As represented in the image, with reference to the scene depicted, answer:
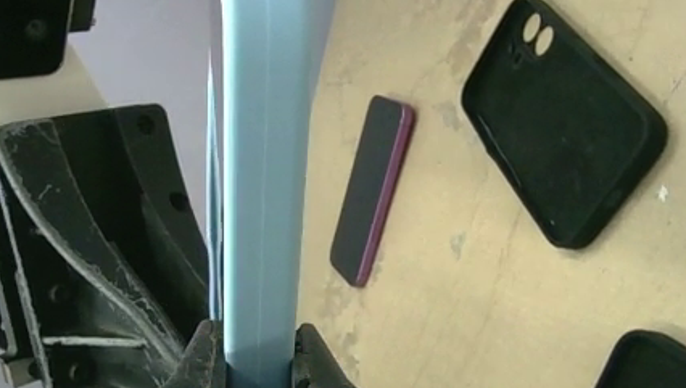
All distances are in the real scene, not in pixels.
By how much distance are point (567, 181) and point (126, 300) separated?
232 mm

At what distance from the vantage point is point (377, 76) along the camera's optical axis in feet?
1.987

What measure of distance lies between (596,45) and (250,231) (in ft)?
1.016

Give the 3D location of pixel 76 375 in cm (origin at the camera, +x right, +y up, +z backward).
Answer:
(-9.6, -6.5, -23.8)

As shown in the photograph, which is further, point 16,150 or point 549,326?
point 549,326

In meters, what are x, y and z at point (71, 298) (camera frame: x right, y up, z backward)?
(-0.096, -0.037, -0.237)

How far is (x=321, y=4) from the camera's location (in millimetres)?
764

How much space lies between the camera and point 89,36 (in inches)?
27.26

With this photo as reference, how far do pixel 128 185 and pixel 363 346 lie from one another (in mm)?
324

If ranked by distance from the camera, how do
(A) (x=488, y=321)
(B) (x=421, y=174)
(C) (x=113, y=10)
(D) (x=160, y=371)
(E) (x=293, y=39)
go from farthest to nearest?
1. (C) (x=113, y=10)
2. (B) (x=421, y=174)
3. (A) (x=488, y=321)
4. (D) (x=160, y=371)
5. (E) (x=293, y=39)

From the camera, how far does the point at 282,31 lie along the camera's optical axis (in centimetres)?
9.5

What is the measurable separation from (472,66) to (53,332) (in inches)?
11.98

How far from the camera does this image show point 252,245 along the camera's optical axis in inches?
4.04

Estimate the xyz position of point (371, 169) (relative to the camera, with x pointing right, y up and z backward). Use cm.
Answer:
(2.0, 1.8, -55.9)

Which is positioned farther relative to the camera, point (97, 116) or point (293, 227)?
point (97, 116)

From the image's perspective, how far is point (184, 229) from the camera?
24.2 centimetres

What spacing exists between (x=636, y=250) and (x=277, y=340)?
0.248 metres

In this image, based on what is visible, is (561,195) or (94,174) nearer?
(94,174)

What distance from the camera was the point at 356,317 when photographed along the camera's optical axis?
55.2cm

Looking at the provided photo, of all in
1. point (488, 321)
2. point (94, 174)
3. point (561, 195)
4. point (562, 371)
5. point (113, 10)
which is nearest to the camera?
point (94, 174)

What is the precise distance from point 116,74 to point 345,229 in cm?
30.2

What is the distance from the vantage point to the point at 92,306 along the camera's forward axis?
0.768ft

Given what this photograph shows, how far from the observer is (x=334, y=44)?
0.725 m
